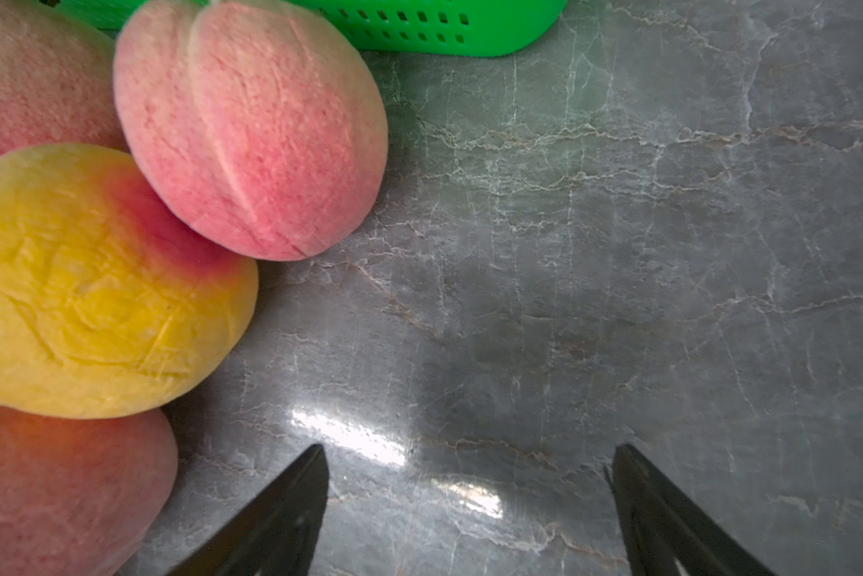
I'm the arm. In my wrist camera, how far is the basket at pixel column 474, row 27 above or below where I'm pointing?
0.112 metres up

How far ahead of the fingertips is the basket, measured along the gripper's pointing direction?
approx. 0.081 metres

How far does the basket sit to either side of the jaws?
0.002 metres to the right

